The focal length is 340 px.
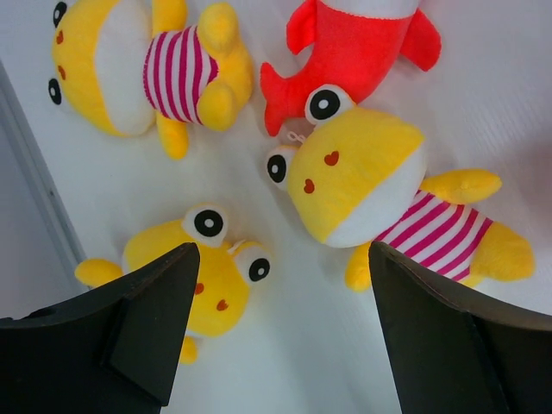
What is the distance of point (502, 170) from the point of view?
0.948 ft

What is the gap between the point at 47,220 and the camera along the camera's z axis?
1.353 feet

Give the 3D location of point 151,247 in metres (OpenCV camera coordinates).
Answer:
(-0.108, 0.034, 0.282)

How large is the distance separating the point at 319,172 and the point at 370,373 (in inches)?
8.27

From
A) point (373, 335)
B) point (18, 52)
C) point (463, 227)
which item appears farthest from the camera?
point (18, 52)

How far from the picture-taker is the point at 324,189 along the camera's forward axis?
24.7cm

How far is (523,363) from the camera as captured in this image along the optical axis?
0.054 metres

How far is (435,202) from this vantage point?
0.805 ft

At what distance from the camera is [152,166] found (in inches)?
14.05

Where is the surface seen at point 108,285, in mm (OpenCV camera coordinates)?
(-49, 22, 96)

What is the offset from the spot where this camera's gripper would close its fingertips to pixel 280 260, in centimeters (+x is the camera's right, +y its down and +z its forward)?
(-0.1, 3.3, 18.5)

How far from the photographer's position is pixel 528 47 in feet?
0.916

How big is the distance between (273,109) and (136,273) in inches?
8.62

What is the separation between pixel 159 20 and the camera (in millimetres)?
282

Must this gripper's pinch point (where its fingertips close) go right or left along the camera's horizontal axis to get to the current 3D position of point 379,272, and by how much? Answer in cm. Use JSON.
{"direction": "right", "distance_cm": 3.8}

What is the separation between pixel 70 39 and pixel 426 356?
0.326m

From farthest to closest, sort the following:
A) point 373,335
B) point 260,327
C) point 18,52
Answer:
point 18,52, point 260,327, point 373,335

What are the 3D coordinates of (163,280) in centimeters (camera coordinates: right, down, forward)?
(-3.7, 2.3, 10.7)

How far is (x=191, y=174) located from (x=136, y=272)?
9.89 inches

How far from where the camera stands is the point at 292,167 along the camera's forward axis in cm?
27.0

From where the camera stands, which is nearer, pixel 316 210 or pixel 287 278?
pixel 316 210

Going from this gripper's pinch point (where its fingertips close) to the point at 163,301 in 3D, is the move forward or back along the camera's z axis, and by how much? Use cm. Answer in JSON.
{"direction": "back", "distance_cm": 4.2}

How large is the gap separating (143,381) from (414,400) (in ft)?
0.257

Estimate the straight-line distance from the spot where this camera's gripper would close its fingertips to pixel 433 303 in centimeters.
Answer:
7.5

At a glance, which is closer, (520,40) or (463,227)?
(463,227)

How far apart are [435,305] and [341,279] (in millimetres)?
245
